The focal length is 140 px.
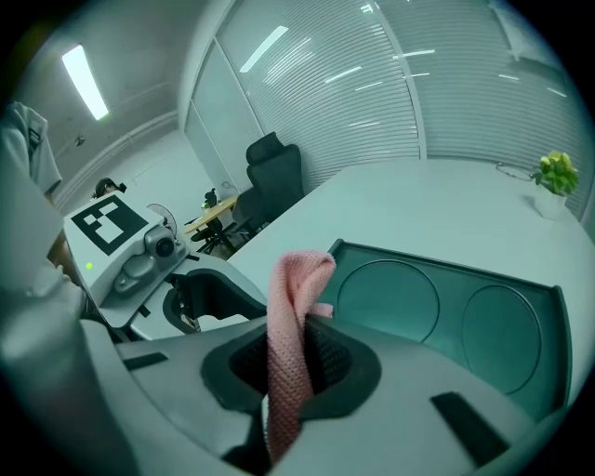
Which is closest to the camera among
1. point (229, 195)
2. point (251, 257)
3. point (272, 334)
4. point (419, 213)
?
point (272, 334)

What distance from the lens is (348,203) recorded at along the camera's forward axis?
0.378m

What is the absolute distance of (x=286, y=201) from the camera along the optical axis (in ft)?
3.472

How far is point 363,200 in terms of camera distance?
35.9cm

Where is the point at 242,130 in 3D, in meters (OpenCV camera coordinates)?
(-0.528, -1.046, 1.059)

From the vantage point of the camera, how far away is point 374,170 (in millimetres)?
543

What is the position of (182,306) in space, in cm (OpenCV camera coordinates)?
(-12.0, 6.6, 11.4)

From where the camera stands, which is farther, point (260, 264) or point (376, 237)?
point (260, 264)

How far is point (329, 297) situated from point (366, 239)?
0.533 feet

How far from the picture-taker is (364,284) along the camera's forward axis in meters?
0.114

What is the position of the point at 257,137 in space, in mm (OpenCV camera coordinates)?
(-361, -915, 1029)

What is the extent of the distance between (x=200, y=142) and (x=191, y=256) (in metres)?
2.575

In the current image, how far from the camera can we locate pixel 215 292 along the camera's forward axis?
13.3 cm

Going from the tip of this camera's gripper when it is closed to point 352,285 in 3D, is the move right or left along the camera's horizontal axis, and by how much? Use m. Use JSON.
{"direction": "right", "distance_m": 0.055}

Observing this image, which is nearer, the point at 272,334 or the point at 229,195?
the point at 272,334

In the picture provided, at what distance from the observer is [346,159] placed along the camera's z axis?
2.463ft

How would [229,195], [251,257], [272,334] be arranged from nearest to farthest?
1. [272,334]
2. [251,257]
3. [229,195]

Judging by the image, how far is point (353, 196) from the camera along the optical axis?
400 millimetres

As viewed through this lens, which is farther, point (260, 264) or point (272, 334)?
point (260, 264)

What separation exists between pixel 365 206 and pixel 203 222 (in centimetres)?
161.4

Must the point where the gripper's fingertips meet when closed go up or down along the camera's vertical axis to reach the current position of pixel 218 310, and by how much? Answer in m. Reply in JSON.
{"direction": "down", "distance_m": 0.028}

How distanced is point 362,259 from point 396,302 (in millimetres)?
53

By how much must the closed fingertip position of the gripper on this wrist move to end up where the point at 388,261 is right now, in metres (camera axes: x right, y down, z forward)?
(0.091, -0.035, 0.012)

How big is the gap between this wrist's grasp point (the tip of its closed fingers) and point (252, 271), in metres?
0.211

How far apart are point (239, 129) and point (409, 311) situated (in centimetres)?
162.3

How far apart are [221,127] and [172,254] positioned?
1794mm

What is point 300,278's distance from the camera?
10.0 cm
